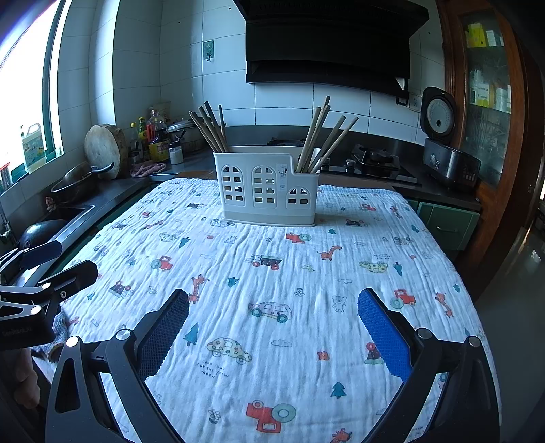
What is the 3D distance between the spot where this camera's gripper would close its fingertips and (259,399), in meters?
0.13

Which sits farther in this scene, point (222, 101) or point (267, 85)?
point (222, 101)

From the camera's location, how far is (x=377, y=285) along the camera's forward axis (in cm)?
27.2

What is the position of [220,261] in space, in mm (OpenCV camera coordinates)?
(-81, 46, 323)

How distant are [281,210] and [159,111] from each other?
1.20 meters

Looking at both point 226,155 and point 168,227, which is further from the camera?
point 168,227

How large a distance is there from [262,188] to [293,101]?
91.8 cm

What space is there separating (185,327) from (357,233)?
1.113 ft

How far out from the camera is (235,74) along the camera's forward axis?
945 millimetres

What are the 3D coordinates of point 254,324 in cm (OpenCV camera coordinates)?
(-2.0, 10.9, 23.1)

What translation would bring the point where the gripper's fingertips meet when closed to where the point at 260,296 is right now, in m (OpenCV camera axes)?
(-0.016, 0.047, 0.137)

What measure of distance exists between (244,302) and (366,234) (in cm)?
26.9

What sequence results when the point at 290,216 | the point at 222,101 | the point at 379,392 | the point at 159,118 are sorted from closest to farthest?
1. the point at 379,392
2. the point at 290,216
3. the point at 159,118
4. the point at 222,101

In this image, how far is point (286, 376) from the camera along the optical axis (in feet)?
0.58

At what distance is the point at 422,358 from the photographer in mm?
46

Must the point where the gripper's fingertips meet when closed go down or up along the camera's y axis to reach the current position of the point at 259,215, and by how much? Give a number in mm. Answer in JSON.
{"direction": "up", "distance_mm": 69}

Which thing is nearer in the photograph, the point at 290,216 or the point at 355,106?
the point at 290,216

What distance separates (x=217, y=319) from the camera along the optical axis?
236 millimetres

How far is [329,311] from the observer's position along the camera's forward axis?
0.24m

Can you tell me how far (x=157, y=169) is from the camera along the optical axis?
0.81m

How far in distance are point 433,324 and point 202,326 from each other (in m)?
0.30

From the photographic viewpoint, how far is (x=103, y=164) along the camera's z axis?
0.74 m

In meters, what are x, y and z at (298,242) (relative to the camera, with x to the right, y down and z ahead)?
(0.047, 0.018, 0.367)

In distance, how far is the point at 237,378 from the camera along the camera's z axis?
174 millimetres

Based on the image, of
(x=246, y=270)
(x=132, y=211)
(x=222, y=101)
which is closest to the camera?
(x=246, y=270)

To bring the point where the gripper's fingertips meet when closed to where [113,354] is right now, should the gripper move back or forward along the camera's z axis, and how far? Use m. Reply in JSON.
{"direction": "back", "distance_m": 0.083}

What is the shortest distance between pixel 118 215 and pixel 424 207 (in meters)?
1.19
